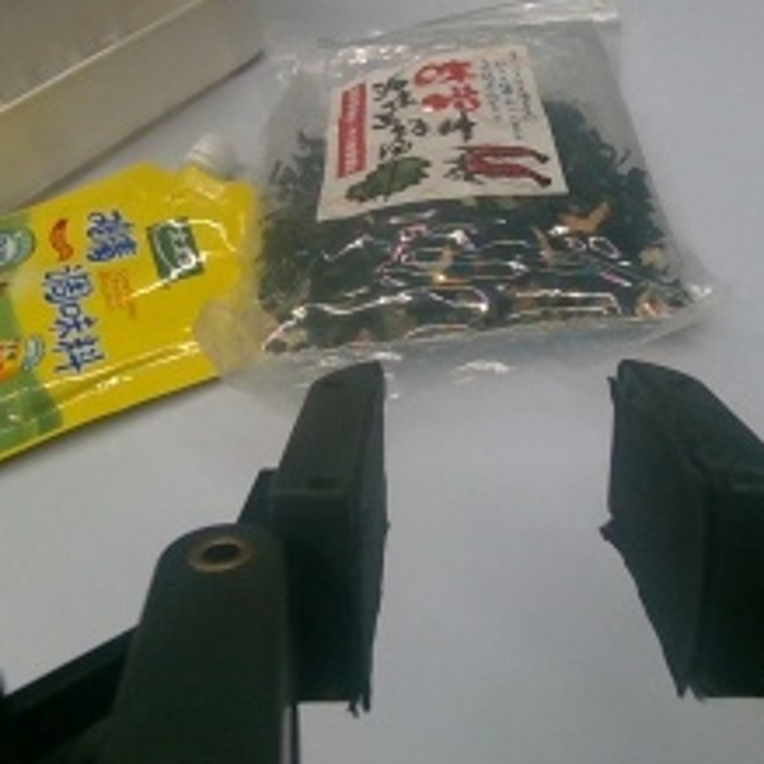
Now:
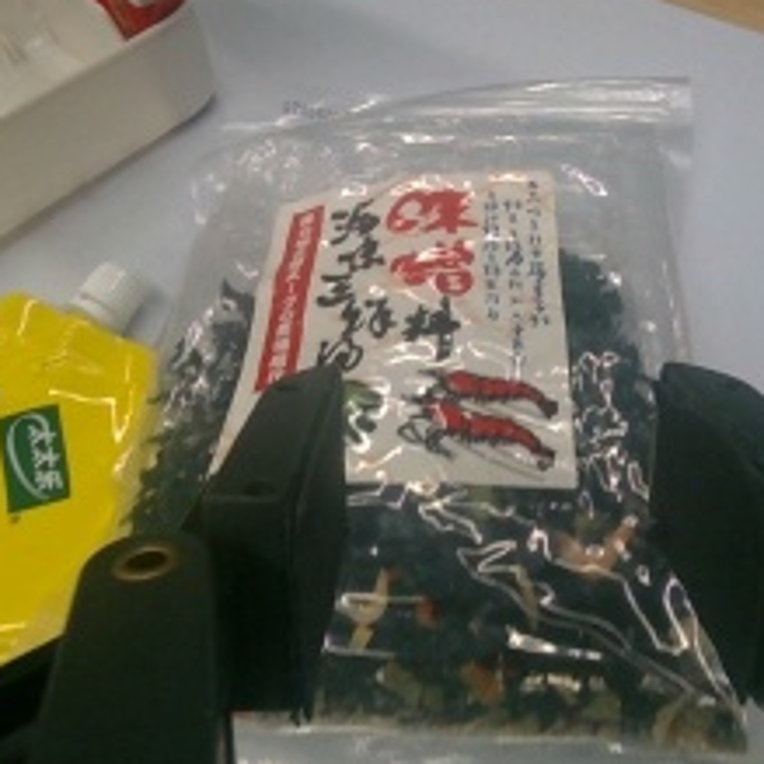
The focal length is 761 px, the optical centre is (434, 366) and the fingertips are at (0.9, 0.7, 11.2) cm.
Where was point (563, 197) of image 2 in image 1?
[535, 59]
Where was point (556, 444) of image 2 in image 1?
[551, 175]
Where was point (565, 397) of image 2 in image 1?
[553, 152]
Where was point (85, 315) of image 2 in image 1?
[196, 167]
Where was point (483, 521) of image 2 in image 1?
[508, 211]
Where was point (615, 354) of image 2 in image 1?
[584, 133]
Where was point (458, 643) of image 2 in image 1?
[503, 274]
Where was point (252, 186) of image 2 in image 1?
[309, 79]
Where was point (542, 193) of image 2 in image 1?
[521, 57]
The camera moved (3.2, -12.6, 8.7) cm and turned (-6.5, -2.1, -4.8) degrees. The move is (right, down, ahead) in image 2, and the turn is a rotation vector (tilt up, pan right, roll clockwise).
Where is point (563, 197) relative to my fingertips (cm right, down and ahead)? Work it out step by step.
Match in image 1: (535, 59)
Lens distortion: small
Corrected for the turn = (535, 59) rotated by (6.5, 2.1, 4.8) degrees = (601, -37)
Shift in y = -37 - 197 = -234 px
Pixels from centre = -37 - 366 = -403 px
Depth = (focal length × move down - pixels from centre × move ahead) / shift = (761 × (-12.6) - (-403) × 8.7) / (-234) = (-9588.6 - (-3506.1)) / (-234) = -6082.5 / (-234) = 26.0 cm
Right of the camera = (x - centre x) × depth / focal length = (563 - 434) × 26.0 / 761 = 4.4 cm
Down from the camera = (y - centre y) × depth / focal length = (197 - 366) × 26.0 / 761 = -5.8 cm
From the fingertips = (right, down, depth) - fingertips = (4.4, -5.8, 26.0) - (0.9, 0.7, 11.2) = (3.5, -6.5, 14.8) cm
Between the fingers? no
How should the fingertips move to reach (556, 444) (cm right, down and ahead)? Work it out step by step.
Match in image 1: (551, 175)
Lens distortion: small
Corrected for the turn = (551, 175) rotated by (6.5, 2.1, 4.8) degrees = (604, 91)
Shift in y = 91 - 444 = -353 px
Pixels from centre = 91 - 366 = -275 px
Depth = (focal length × move down - pixels from centre × move ahead) / shift = (761 × (-12.6) - (-275) × 8.7) / (-353) = (-9588.6 - (-2392.5)) / (-353) = -7196.1 / (-353) = 20.4 cm
Right of the camera = (x - centre x) × depth / focal length = (556 - 434) × 20.4 / 761 = 3.3 cm
Down from the camera = (y - centre y) × depth / focal length = (444 - 366) × 20.4 / 761 = 2.1 cm
From the fingertips = (right, down, depth) - fingertips = (3.3, 2.1, 20.4) - (0.9, 0.7, 11.2) = (2.4, 1.4, 9.2) cm
Between the fingers? no
